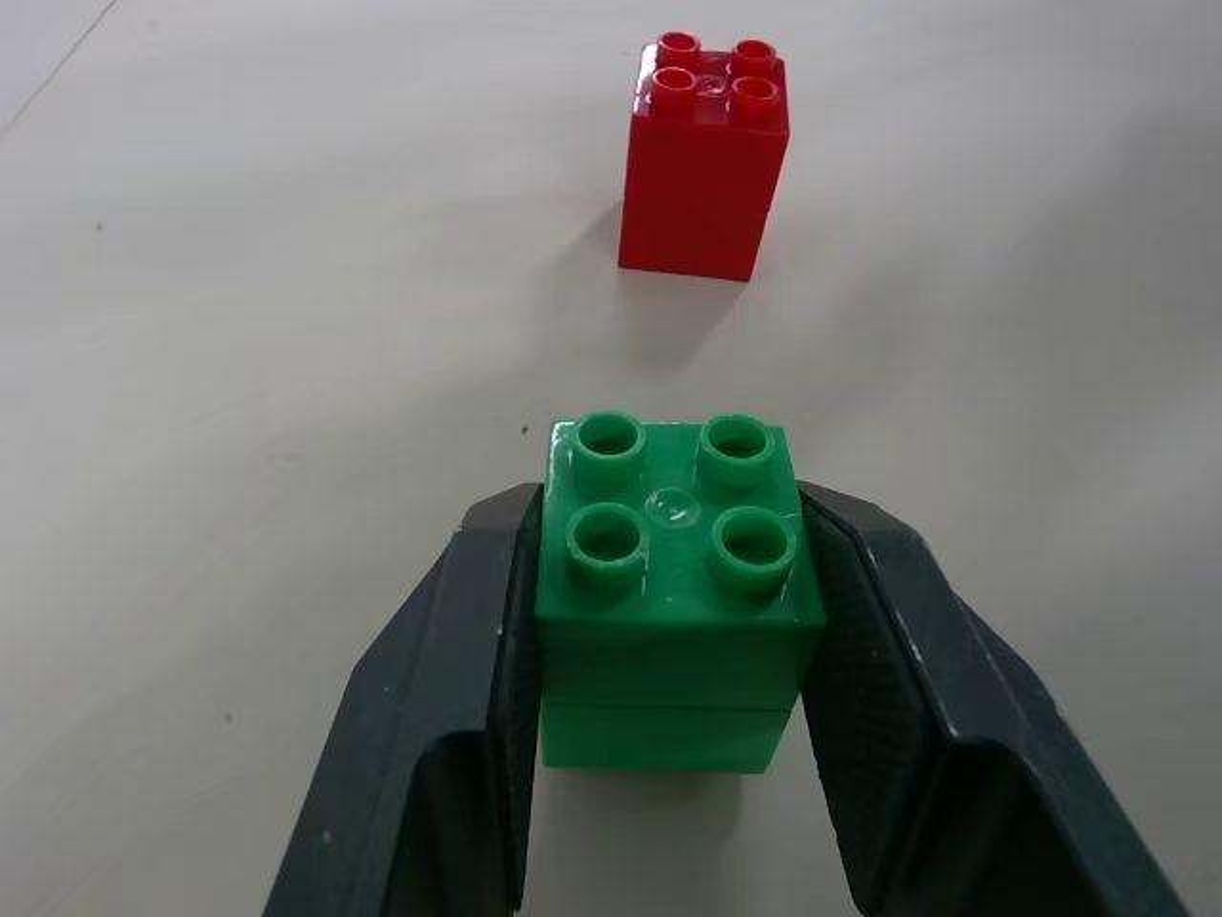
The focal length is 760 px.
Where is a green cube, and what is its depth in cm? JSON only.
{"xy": [673, 583], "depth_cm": 8.1}
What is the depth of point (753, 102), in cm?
15.4
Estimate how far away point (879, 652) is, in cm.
6.8
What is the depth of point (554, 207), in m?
0.20
